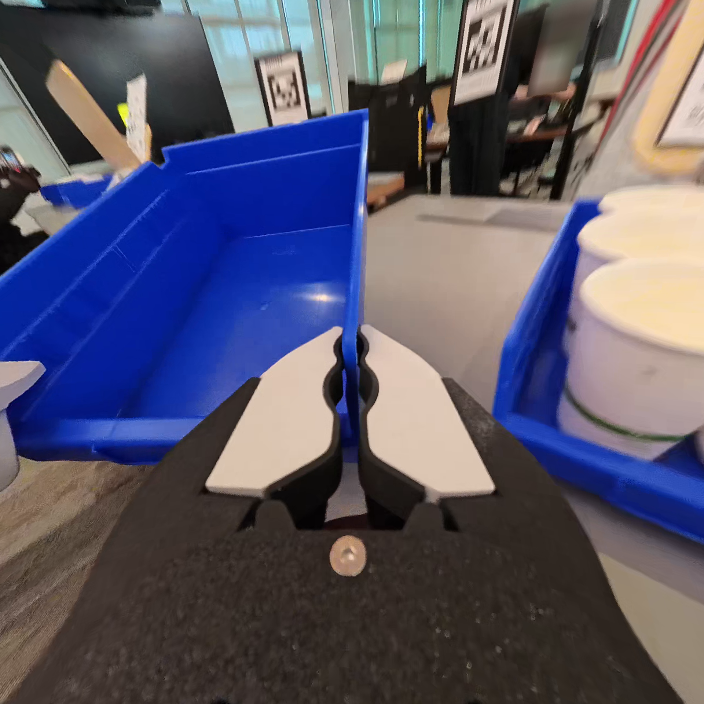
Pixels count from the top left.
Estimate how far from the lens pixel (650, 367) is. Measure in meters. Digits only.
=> 0.145
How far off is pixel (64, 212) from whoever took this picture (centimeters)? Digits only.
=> 145.4
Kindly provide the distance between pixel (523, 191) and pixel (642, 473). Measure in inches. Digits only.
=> 117.7
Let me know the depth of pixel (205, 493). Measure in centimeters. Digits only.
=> 6.2
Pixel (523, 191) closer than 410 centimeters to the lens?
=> Yes
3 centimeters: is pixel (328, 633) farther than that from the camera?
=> Yes
